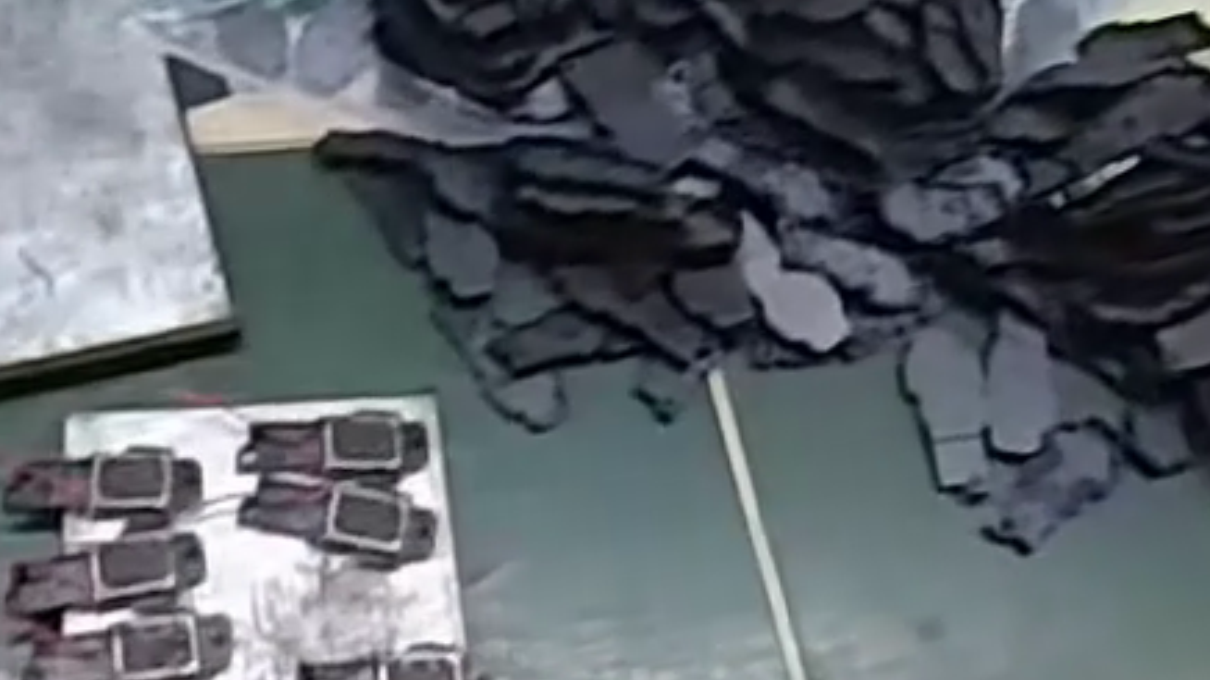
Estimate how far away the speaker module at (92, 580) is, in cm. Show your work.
Edge pixels: (4, 595), (205, 555)
Actual size ~ 4.1 cm
Size in pixels = sqrt((205 - 4)**2 + (595 - 555)**2) = 205 px
Focal length ~ 1640 px
Depth = focal length * actual size / size in pixels = 1640 * 4.1 / 205 = 32.8 cm
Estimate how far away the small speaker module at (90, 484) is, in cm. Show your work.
Edge pixels: (4, 485), (202, 484)
Actual size ~ 4.1 cm
Size in pixels = sqrt((202 - 4)**2 + (485 - 484)**2) = 198 px
Depth = focal length * actual size / size in pixels = 1640 * 4.1 / 198 = 34.0 cm
